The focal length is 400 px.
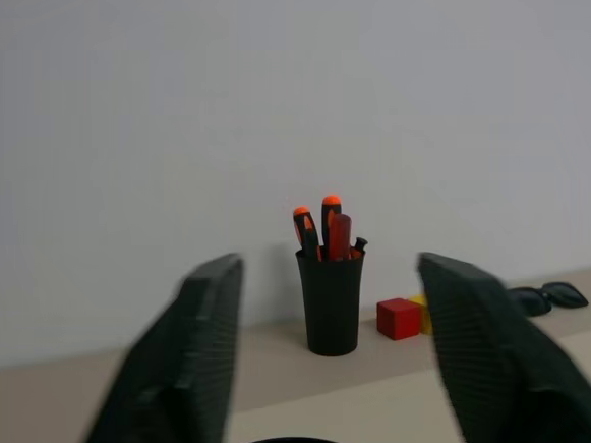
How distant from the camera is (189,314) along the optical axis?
0.229ft

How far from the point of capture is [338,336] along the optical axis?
45.4 centimetres

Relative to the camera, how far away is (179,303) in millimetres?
73

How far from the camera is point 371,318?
0.552m

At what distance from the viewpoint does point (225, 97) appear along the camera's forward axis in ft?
1.674

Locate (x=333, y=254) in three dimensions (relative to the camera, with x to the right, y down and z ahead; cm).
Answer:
(4.2, 3.6, 44.5)

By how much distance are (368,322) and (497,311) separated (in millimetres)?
490

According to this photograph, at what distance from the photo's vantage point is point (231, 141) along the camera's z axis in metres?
0.517

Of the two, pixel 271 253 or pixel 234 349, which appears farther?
pixel 271 253

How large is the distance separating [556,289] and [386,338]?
0.964ft

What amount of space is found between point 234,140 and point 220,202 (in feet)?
0.269

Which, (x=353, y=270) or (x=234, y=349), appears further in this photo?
(x=353, y=270)

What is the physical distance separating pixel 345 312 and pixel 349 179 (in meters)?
0.203

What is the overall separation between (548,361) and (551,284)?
64.5 cm

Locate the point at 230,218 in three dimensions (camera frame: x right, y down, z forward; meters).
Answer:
(-0.085, -0.004, 0.523)

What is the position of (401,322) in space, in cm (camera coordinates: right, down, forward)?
(13.0, 12.5, 49.1)

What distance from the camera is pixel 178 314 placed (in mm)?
70

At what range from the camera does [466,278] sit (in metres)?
0.078

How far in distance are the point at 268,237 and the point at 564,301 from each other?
1.440ft

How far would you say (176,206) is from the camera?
501mm
